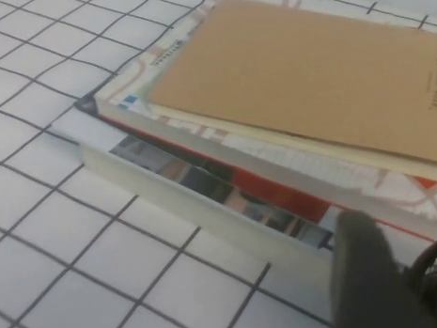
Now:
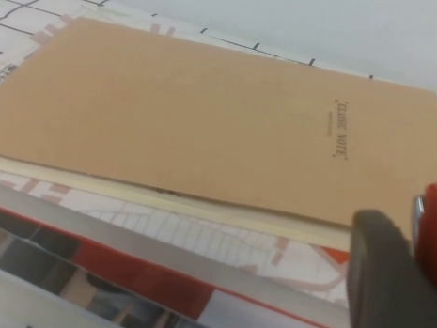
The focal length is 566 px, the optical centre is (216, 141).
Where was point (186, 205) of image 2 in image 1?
[310, 145]
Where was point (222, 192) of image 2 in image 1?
[337, 136]
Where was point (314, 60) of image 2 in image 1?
[427, 17]
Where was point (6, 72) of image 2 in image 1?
[175, 46]
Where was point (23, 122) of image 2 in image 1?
[192, 85]
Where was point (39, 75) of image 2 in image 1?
[199, 48]
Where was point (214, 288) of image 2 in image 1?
[330, 204]
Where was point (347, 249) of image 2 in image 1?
[433, 178]
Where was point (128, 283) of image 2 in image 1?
[269, 198]
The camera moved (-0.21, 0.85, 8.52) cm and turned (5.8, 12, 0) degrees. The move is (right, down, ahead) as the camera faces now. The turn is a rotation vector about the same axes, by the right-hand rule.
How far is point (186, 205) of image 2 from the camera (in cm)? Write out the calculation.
Match in image 1: (310, 145)
Lens distortion: small
Without the rotation = (310, 145) rotated by (-5.8, -12, 0) degrees = (191, 202)
Shift in x = 191 - 186 = 5 px, too small to triangulate
Depth by eye ≈ 21.9 cm
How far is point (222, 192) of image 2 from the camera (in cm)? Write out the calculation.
Match in image 1: (337, 136)
Lens distortion: small
Without the rotation = (337, 136) rotated by (-5.8, -12, 0) degrees = (217, 193)
Shift in x = 217 - 222 = -5 px, too small to triangulate
Depth by eye ≈ 22.1 cm
